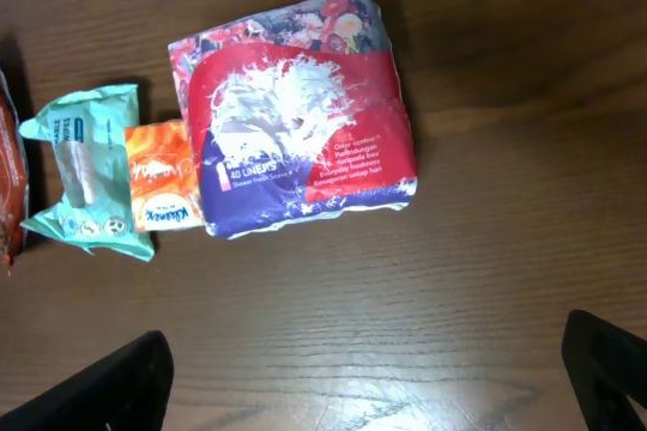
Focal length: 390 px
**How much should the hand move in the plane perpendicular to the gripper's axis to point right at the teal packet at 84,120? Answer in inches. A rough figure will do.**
For the TCP to aim directly at the teal packet at 84,120, the required in-plane correction is 7 inches to the left and 1 inch up.

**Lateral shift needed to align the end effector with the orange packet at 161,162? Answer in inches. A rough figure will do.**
Measured sideways from the fingers, the position of the orange packet at 161,162 is 5 inches to the left.

